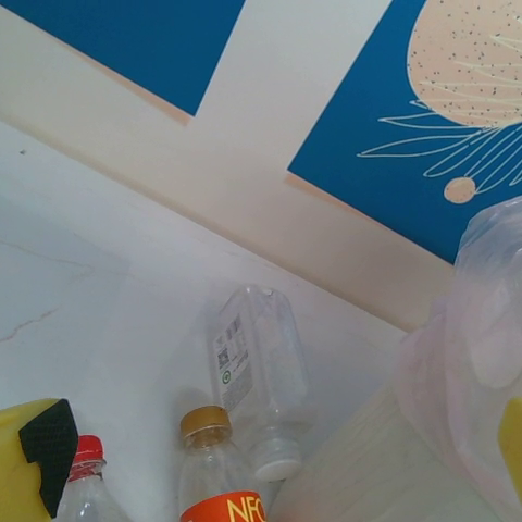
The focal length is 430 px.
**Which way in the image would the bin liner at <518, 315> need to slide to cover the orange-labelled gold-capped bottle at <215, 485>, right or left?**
left

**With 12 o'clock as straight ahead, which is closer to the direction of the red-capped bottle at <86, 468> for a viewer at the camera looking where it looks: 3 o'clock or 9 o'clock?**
9 o'clock

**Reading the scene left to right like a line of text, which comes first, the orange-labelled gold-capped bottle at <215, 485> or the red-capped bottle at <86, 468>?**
the red-capped bottle

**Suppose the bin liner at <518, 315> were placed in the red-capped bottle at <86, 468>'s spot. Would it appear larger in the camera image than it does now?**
no

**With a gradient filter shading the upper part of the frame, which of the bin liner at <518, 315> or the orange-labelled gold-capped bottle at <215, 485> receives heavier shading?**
the bin liner

